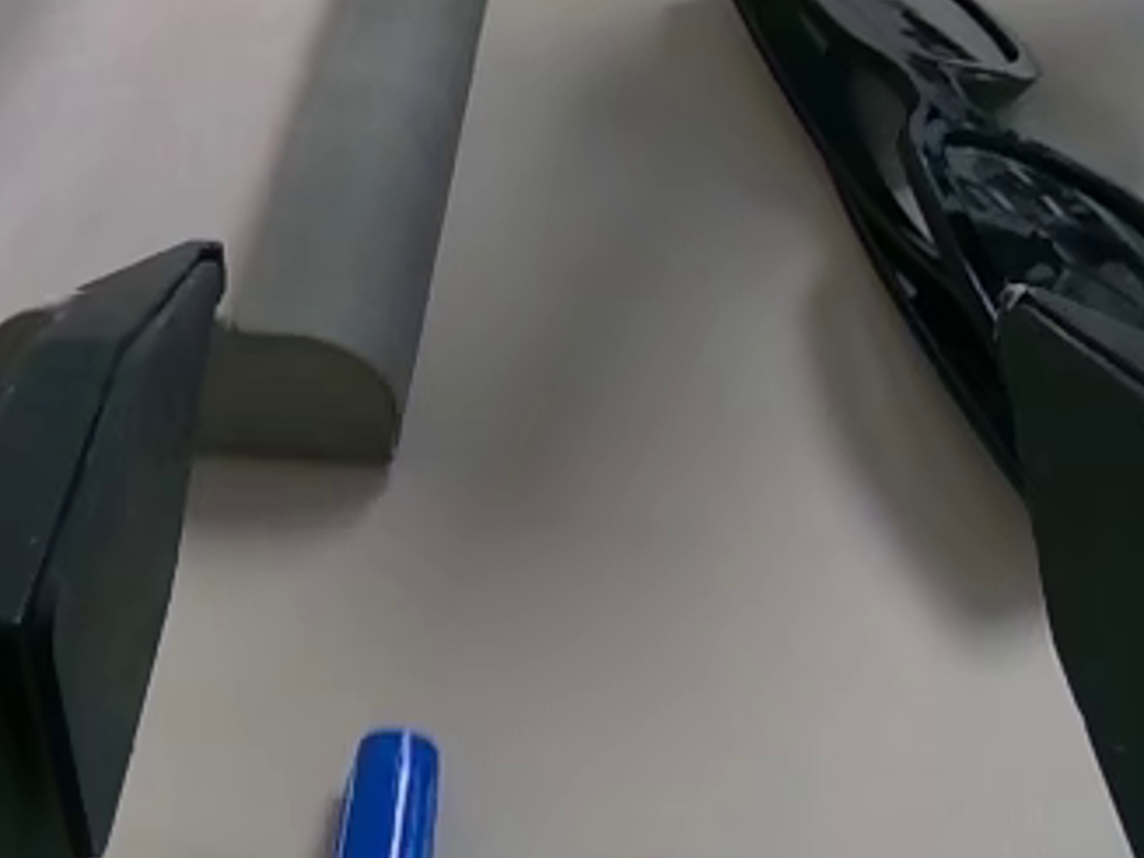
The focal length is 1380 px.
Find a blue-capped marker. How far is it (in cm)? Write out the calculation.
Position in the image: (390, 817)
Edges: (342, 799), (436, 809)
Size in pixels = √((436 - 342)² + (809 - 799)²) = 95 px
True size ≈ 1.1 cm
Depth = focal length · true size / size in pixels = 1380 · 1.1 / 95 = 16.0 cm
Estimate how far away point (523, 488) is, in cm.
19.7
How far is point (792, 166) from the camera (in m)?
0.246
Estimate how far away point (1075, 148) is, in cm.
24.7
